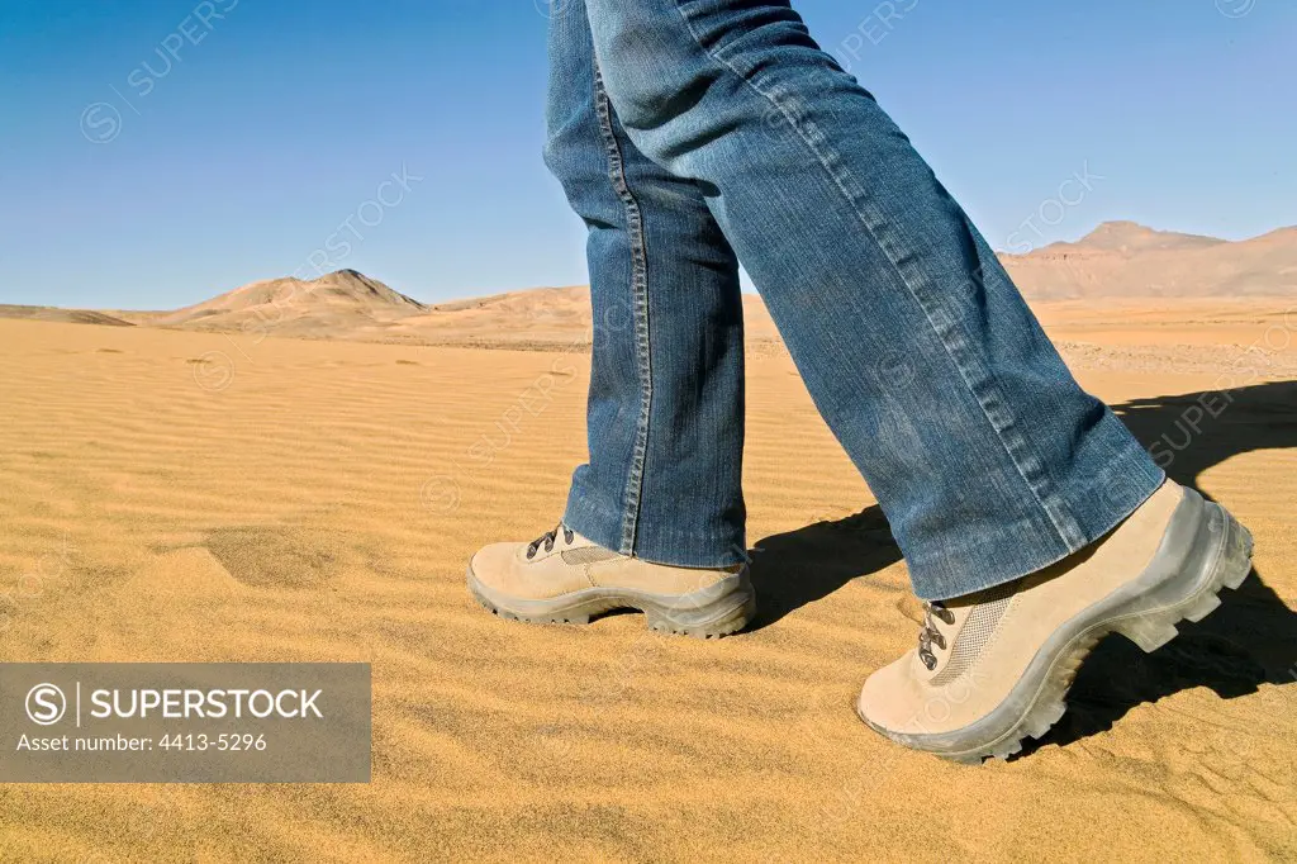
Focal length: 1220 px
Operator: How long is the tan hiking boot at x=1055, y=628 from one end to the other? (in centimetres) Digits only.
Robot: 28.2
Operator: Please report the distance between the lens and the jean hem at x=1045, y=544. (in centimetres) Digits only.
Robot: 78.7
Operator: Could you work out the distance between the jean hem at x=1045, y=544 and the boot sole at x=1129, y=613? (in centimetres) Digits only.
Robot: 7.7
